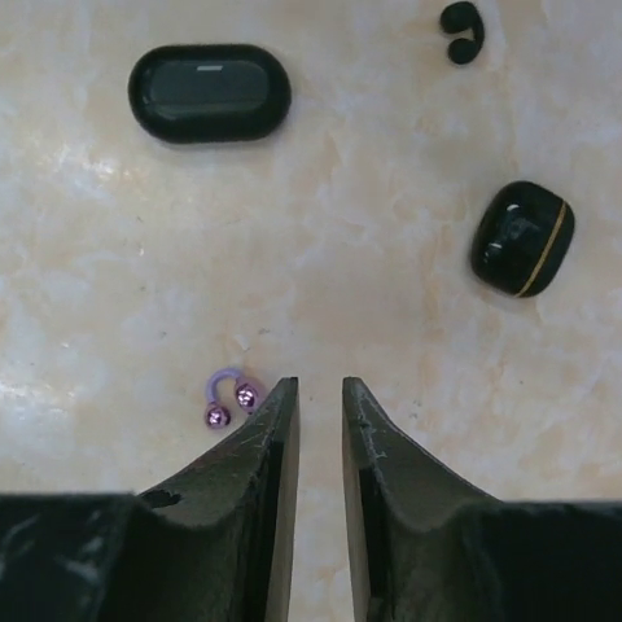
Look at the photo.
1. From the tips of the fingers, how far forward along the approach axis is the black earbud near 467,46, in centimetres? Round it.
That'd be 19 cm.
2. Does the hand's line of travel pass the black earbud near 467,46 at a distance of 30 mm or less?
No
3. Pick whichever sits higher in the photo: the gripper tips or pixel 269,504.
The gripper tips are higher in the photo.
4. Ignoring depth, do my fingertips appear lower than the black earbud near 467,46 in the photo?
Yes.
